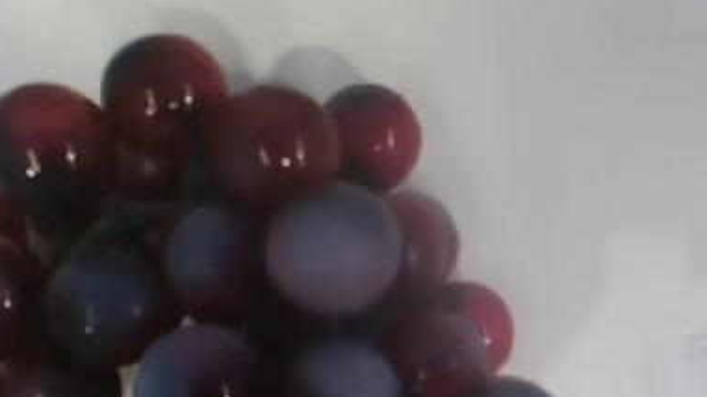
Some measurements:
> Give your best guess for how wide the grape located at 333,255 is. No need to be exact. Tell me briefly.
Looks like 18 millimeters.
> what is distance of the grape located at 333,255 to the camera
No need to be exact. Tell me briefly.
Somewhere near 119 millimeters.
